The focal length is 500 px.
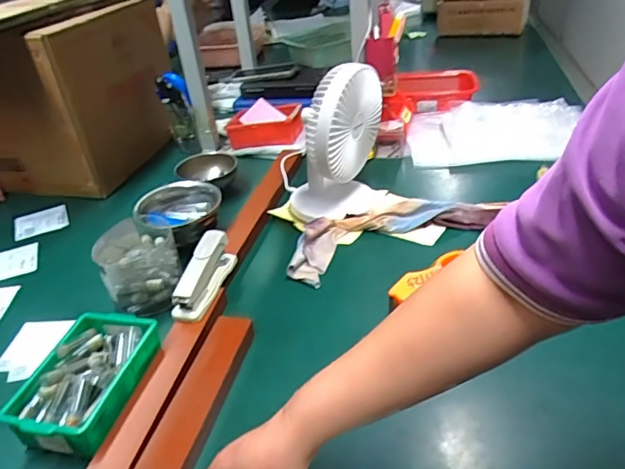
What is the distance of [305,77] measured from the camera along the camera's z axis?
1.156 m

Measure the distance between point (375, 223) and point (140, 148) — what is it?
2.215 ft

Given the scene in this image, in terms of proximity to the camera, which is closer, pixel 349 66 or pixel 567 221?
pixel 567 221

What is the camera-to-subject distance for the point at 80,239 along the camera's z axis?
838 millimetres

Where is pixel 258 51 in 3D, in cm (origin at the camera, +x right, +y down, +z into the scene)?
(-18.9, -64.0, 173.8)

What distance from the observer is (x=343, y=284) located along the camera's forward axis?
0.663m

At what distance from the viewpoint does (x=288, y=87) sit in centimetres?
114.4

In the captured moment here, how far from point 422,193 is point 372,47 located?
0.843ft

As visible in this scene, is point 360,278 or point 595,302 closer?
point 595,302

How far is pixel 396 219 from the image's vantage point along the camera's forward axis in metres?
0.735

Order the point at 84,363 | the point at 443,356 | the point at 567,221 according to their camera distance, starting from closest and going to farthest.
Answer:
the point at 567,221, the point at 443,356, the point at 84,363

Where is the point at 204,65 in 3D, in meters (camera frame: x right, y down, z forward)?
(-0.342, -0.537, 1.580)

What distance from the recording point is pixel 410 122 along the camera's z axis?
100.3 centimetres

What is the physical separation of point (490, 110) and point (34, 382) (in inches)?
34.46

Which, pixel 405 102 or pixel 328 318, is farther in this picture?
pixel 405 102

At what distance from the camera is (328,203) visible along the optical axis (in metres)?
0.788

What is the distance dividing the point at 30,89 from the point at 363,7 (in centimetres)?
56.5

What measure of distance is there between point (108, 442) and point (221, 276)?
9.41 inches

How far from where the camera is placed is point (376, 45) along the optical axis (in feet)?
2.695

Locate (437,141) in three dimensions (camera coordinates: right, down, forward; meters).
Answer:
(0.243, -0.180, 0.968)

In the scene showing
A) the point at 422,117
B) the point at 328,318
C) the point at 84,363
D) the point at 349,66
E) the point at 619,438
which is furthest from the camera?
the point at 422,117

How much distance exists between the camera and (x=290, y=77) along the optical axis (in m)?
1.136

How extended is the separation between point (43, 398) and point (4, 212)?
564 millimetres
